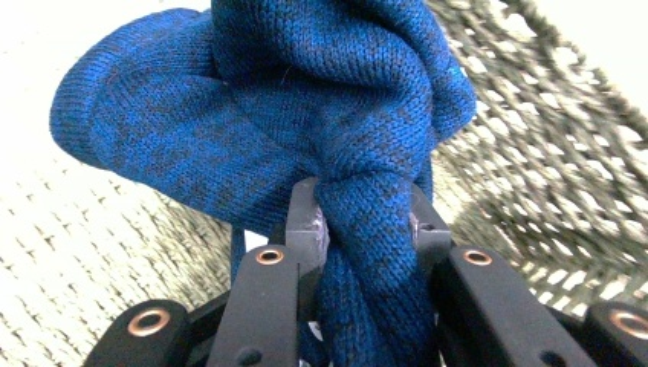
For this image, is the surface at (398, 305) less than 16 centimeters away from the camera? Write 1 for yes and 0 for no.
1
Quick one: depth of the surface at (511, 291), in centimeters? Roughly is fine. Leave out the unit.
6
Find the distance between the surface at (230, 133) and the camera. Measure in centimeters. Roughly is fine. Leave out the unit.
11
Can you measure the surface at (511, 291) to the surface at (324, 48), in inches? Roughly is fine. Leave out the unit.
3
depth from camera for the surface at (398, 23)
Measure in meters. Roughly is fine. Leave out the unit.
0.08
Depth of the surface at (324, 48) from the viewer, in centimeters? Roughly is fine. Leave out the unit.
9
